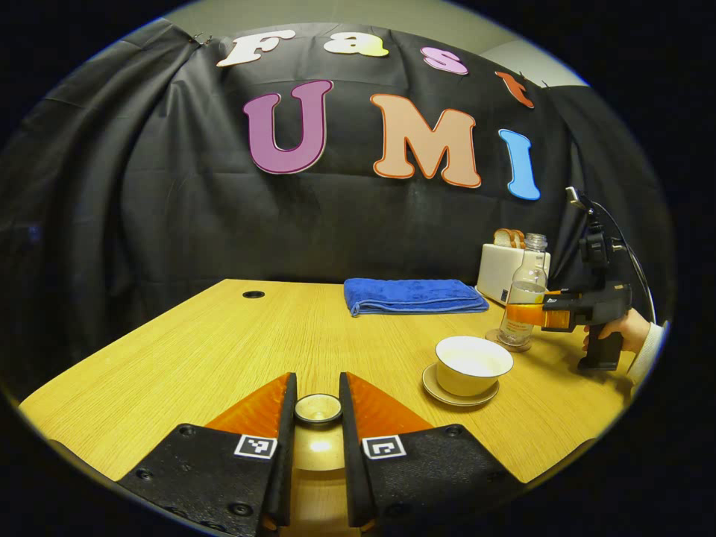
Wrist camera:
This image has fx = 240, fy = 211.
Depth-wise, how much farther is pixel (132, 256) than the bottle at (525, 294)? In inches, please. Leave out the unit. 5.2
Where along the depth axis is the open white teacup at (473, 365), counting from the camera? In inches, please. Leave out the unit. 8.4
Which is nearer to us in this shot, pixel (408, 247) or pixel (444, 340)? pixel (444, 340)
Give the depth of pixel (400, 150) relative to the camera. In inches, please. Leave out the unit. 22.5
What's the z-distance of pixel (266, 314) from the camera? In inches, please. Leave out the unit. 16.7
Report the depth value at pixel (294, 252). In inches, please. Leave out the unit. 24.8
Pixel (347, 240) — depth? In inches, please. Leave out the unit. 24.9
